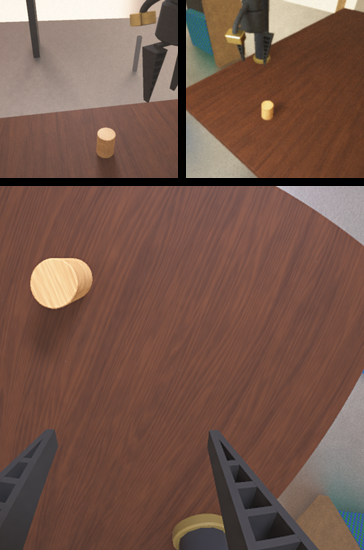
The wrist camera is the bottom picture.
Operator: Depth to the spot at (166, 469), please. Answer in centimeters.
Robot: 35.4 centimetres.
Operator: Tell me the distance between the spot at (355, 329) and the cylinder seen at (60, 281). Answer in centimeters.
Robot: 32.5 centimetres.
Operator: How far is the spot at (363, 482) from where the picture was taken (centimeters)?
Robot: 167.1 centimetres.
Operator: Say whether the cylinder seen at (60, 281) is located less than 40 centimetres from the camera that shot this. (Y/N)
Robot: Y.
